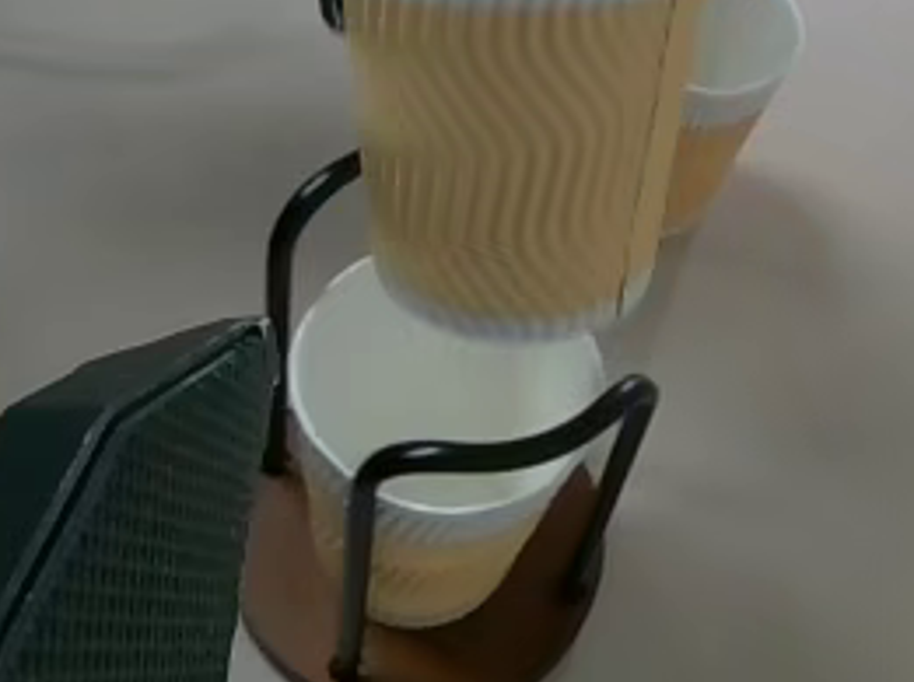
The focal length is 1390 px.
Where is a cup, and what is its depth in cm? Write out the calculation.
Position in the image: (520, 19)
Opposite edges: (351, 55), (691, 55)
Size in the image = 691 − 351 = 340 px
Physical size ≈ 5.8 cm
Distance = focal length × physical size ÷ size in the image = 1390 × 5.8 ÷ 340 = 23.7 cm
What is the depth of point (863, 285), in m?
0.47
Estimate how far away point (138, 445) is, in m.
0.08
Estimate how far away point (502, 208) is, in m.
0.24
